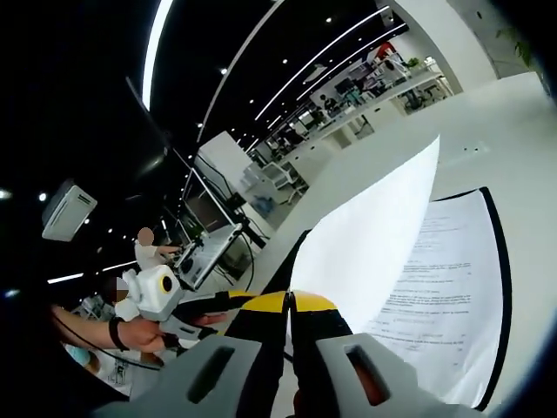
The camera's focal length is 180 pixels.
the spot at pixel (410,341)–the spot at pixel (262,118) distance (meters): 6.04
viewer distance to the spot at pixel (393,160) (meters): 0.48
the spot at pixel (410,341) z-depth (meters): 0.12
